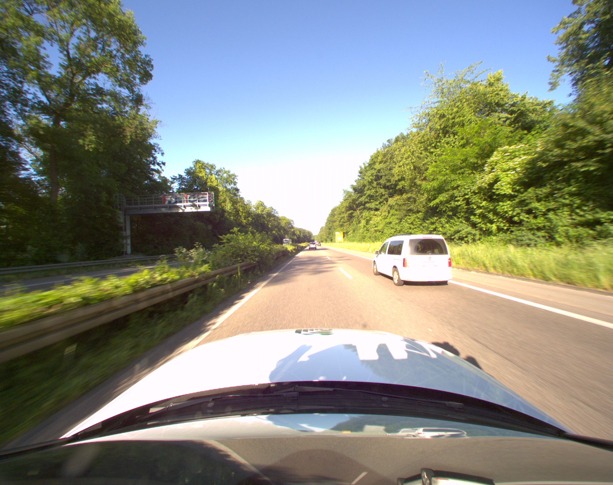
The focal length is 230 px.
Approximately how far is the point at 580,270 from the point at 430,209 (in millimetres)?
17080

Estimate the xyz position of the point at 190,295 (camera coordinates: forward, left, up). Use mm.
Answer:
(5527, 2891, -1281)

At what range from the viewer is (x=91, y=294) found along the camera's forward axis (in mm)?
3022

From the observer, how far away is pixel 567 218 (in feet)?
34.8

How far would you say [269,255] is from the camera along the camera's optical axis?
1318 cm

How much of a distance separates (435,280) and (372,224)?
128ft

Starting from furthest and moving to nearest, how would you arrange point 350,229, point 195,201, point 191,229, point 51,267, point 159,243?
1. point 350,229
2. point 191,229
3. point 159,243
4. point 195,201
5. point 51,267

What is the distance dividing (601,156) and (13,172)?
109 feet

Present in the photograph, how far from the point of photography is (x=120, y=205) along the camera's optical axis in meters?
23.7

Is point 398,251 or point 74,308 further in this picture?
point 398,251

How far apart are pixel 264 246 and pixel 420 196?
66.8 ft

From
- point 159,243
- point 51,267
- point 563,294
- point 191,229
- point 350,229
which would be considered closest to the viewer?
point 563,294

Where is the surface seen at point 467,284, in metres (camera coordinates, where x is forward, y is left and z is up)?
(8.03, -5.49, -1.50)

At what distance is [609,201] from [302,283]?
12822 mm

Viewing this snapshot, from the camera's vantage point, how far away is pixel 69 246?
60.9 ft

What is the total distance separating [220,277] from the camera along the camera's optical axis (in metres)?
7.00

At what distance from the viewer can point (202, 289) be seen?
5875 mm

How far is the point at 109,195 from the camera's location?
22261 millimetres

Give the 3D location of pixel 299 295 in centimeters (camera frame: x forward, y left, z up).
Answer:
(677, 34, -158)

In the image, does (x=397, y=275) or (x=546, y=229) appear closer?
(x=397, y=275)

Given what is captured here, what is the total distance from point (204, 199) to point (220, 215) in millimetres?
24222

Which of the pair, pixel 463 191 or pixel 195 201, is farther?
pixel 195 201

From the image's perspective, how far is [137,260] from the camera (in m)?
22.0
